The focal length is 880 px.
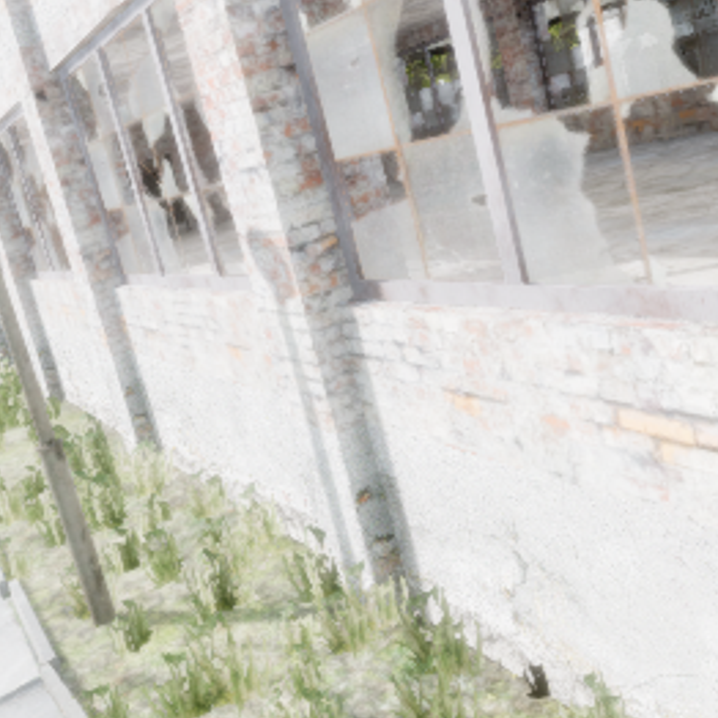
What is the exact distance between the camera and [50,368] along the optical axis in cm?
1276

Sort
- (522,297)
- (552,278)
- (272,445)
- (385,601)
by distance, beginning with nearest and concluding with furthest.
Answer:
(522,297) < (385,601) < (272,445) < (552,278)

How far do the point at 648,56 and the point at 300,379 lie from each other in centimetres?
3754

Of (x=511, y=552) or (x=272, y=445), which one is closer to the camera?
(x=511, y=552)

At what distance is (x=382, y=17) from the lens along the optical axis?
14994mm

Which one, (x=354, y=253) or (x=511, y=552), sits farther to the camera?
(x=354, y=253)

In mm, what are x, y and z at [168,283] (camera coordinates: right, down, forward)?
(-1699, -667, 7486)

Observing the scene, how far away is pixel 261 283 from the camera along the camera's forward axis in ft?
16.8

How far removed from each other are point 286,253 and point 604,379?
6.34 feet

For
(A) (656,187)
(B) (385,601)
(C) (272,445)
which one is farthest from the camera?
(A) (656,187)

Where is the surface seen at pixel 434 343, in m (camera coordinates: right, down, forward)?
(0.32, -0.08, 4.25)

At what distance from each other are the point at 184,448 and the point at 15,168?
6336mm

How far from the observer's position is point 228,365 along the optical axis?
659 centimetres

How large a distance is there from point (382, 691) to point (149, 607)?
2.06m

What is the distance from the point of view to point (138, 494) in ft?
26.4

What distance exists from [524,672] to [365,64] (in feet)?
60.9

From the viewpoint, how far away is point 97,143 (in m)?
8.44

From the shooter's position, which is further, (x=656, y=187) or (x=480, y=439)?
(x=656, y=187)

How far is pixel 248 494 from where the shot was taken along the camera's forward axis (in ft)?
21.3

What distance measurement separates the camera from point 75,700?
485 cm

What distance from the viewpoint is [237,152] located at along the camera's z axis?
4818mm

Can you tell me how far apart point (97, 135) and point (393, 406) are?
5.25 metres

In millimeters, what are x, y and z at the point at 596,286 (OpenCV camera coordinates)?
(848, -282, 3501)
